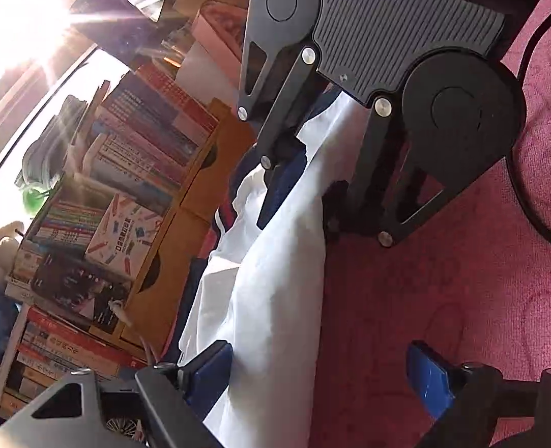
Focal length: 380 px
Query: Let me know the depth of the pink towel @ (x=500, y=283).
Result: 12.0 cm
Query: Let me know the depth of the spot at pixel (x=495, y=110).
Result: 8.3 cm
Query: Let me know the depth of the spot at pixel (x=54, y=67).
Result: 75.5 cm
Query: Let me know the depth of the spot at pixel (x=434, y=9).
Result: 8.5 cm
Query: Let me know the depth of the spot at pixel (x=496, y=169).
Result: 14.9 cm
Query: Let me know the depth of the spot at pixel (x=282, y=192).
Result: 16.6 cm
